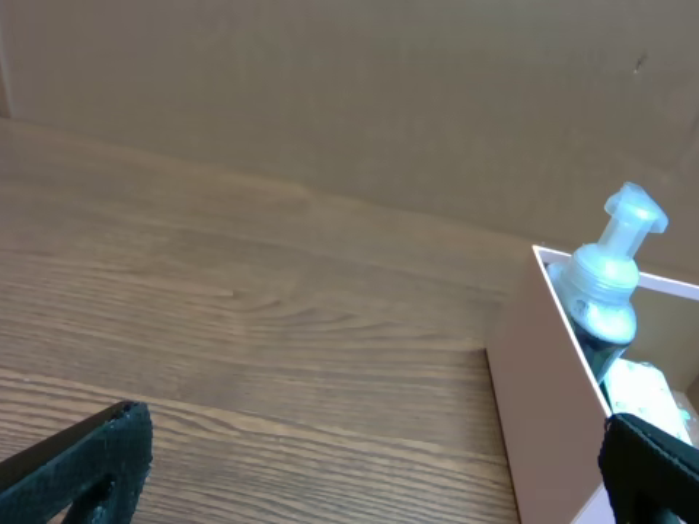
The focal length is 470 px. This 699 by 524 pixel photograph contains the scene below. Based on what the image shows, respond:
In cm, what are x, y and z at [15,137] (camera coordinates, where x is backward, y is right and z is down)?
(-56.1, -38.4, -14.3)

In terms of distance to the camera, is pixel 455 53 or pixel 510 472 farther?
pixel 455 53

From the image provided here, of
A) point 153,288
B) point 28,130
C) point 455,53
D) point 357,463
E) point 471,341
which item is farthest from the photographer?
point 28,130

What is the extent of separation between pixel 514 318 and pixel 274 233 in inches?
10.14

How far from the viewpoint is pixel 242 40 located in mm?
533

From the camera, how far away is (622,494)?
0.277 ft

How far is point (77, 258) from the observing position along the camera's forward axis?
0.393 meters

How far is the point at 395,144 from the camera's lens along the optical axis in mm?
579

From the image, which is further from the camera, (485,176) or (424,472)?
(485,176)

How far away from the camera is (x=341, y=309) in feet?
1.331

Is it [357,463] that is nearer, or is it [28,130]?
[357,463]

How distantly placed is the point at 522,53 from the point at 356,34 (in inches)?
7.28

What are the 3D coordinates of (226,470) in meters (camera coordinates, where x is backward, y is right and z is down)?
(-0.258, -0.066, 0.113)

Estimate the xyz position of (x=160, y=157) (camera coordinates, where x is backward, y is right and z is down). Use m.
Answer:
(-0.600, -0.234, -0.129)

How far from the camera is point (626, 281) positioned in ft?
0.928

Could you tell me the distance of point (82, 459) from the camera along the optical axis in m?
0.077

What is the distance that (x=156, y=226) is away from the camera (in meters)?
0.460

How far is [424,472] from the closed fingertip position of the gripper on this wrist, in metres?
0.212

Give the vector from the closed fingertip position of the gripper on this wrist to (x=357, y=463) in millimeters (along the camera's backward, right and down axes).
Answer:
(-182, 1, 85)

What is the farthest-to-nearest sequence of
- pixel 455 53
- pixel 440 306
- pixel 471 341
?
pixel 455 53 > pixel 440 306 > pixel 471 341

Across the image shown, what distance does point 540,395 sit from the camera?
0.918 ft

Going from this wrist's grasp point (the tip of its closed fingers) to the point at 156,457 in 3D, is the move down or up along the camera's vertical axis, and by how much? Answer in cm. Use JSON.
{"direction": "down", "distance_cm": 7.1}

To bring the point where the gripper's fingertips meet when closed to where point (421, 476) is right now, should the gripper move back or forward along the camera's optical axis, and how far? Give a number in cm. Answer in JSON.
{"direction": "forward", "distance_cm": 18.3}

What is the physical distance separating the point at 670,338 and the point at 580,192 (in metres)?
0.261

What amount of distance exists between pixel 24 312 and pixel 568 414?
351mm

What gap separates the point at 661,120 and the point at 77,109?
70.2cm

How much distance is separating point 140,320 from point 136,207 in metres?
0.179
